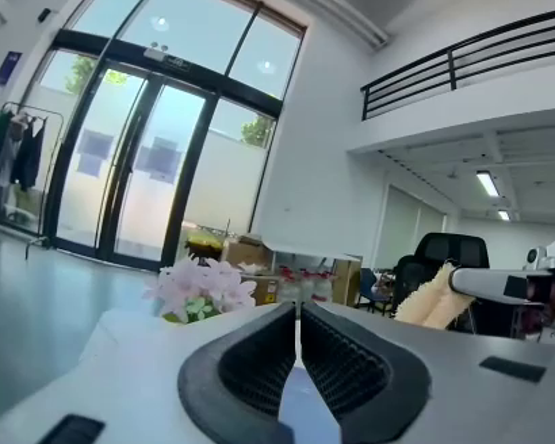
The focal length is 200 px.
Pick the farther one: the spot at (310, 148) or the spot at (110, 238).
The spot at (310, 148), it's more distant.
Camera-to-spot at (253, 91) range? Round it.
It's about 2.5 meters away.
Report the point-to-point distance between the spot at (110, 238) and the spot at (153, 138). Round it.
~1.3 meters
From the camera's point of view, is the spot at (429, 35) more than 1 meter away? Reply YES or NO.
YES
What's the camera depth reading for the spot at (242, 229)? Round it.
2.7 meters from the camera.
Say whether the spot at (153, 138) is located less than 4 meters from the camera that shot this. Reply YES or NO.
YES
